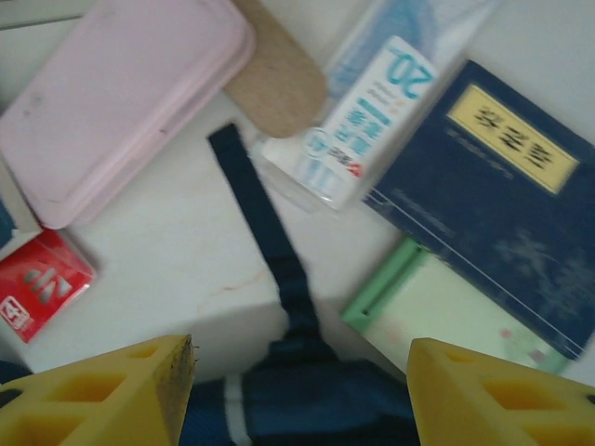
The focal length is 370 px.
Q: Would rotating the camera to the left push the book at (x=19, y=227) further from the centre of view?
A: no
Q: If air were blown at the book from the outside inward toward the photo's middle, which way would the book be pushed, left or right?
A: right
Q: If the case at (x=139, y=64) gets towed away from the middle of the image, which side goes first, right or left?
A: left
